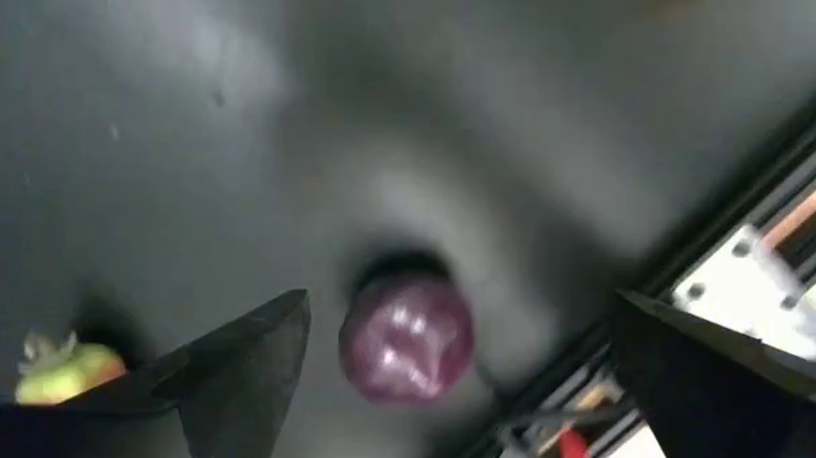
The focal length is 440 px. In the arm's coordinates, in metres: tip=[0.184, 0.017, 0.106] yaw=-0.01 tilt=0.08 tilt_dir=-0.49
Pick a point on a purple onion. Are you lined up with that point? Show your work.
Purple onion: pixel (405, 337)
Where the gripper would land: (432, 184)
Error right in the picture ≈ -0.015 m
Error up in the picture ≈ -0.057 m
Picture right, in the arm's axes = (cos(yaw), sin(yaw)) = (cos(-0.01), sin(-0.01)) = (1.000, -0.010)
Picture up, in the arm's axes = (-sin(yaw), cos(yaw)) = (0.010, 1.000)
Move = error right × picture right + error up × picture up = -0.015 × (1.000, -0.010) + (-0.057) × (0.010, 1.000) = (-0.016, -0.057) m
New position = tip + move = (0.184, 0.017) + (-0.016, -0.057) = (0.168, -0.040) m
Distance to move = √((-0.016)² + (-0.057)²) = 0.059 m
Lined up (within 0.02 m)? 0.059 ≥ 0.02, so no
